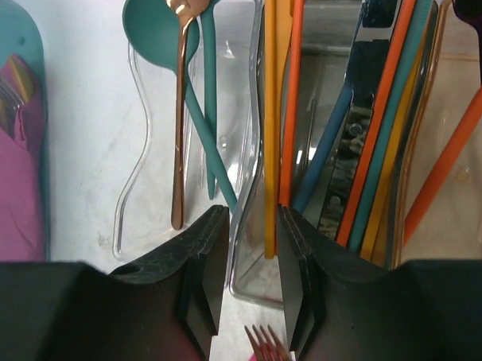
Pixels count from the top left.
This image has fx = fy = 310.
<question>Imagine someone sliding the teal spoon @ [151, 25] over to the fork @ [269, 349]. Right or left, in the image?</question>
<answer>right</answer>
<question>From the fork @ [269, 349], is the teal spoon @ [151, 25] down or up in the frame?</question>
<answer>up</answer>
